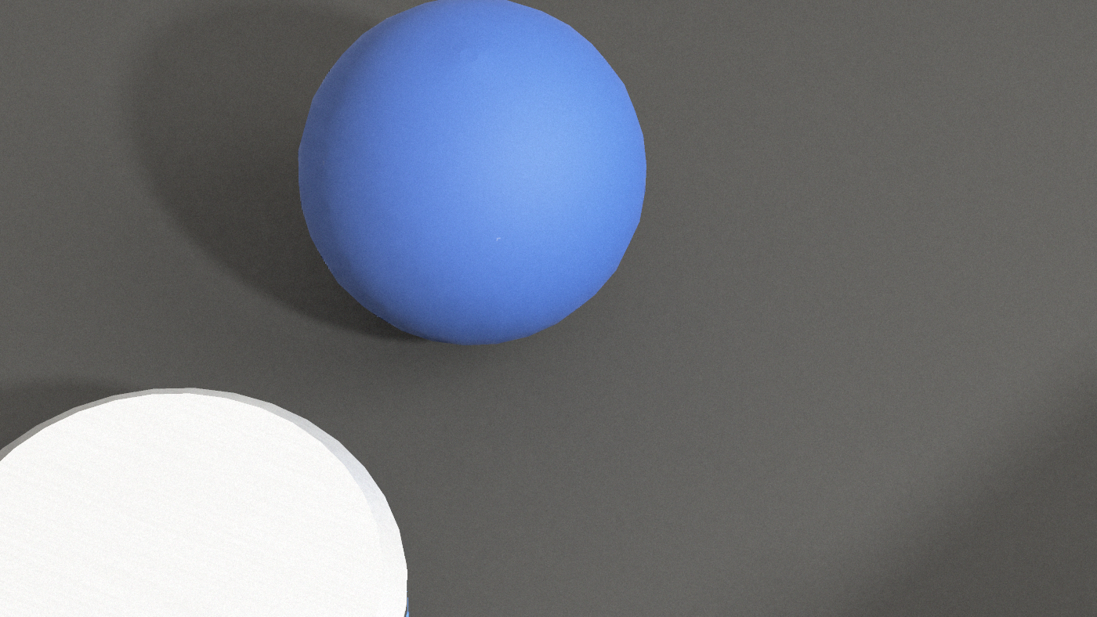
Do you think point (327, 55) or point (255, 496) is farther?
point (327, 55)

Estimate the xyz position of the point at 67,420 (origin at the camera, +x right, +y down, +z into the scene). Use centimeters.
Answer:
(-8.6, 2.0, 51.2)

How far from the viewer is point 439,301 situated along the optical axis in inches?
20.76

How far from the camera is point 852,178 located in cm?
59.1

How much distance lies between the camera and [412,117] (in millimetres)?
518

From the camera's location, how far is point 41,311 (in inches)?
22.43

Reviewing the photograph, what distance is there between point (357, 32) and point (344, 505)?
0.482 ft

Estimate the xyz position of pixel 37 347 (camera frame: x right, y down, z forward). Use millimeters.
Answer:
(-101, 8, 564)

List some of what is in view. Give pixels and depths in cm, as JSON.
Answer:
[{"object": "ball", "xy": [472, 171], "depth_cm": 51.5}]

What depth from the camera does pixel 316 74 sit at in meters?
0.607

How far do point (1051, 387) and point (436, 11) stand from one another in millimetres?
141

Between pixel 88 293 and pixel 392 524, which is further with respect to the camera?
pixel 88 293

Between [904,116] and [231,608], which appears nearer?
[231,608]

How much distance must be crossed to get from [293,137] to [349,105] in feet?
0.239

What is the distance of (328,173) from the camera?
52.8cm

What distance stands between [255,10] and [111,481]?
0.149 m

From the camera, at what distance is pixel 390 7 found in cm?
61.9

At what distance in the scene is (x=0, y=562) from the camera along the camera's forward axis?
0.494 meters
